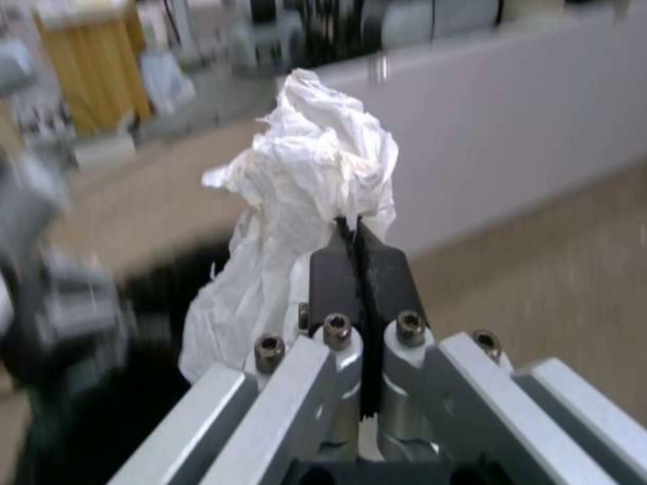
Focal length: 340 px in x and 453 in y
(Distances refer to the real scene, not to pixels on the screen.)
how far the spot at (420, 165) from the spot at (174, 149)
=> 131cm
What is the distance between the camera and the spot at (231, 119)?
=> The depth is 183cm.
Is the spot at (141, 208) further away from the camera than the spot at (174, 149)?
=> No.
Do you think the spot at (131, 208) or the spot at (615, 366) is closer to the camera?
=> The spot at (615, 366).
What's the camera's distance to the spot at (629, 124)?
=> Its depth is about 105cm.
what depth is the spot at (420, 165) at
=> It's 81cm away.
